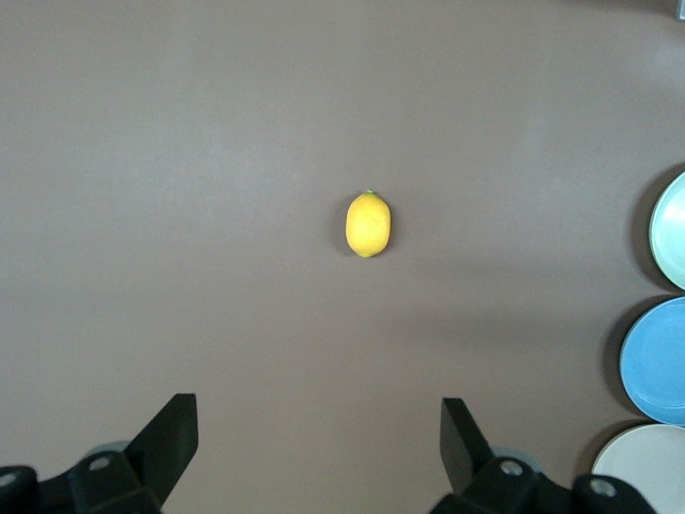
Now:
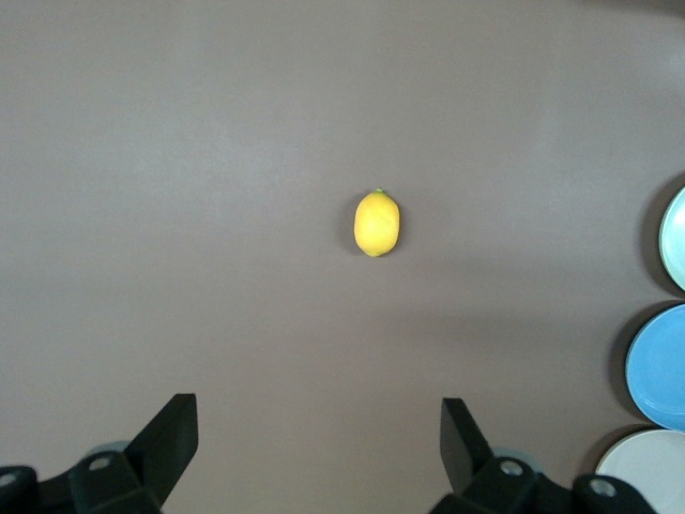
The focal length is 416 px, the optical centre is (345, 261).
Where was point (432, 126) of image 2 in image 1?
[421, 127]
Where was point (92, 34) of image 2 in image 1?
[84, 44]
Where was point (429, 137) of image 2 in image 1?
[419, 138]
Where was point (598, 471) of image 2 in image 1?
[595, 468]
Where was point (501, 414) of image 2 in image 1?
[497, 412]
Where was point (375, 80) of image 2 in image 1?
[363, 83]
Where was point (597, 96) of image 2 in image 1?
[584, 94]
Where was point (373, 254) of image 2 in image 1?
[364, 255]
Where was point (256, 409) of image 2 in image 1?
[253, 411]
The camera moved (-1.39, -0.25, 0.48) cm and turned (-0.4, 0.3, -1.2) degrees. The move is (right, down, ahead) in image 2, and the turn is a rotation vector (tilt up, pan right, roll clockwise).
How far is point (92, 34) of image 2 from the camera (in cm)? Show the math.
Same point in image 1: (84, 44)
Lens distortion: small
With the camera's turn undone = (84, 44) rotated by (0.4, -0.3, 1.2) degrees = (85, 34)
Disparity in x = 85 - 92 = -7 px, too small to triangulate
Depth ≈ 57.9 cm
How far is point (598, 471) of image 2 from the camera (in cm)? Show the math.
Same point in image 1: (595, 468)
Lens distortion: small
With the camera's turn undone = (595, 468) rotated by (0.4, -0.3, 1.2) degrees = (587, 469)
Disparity in x = 587 - 598 = -11 px
Pixels from centre = 587 - 345 = 242 px
Depth = (focal length × move right - pixels from centre × move ahead) / disparity = (416 × (-1.39) - 242 × 0.48) / (-11) = (-578.24 - 116.16) / (-11) = -694.4 / (-11) = 63.1 cm
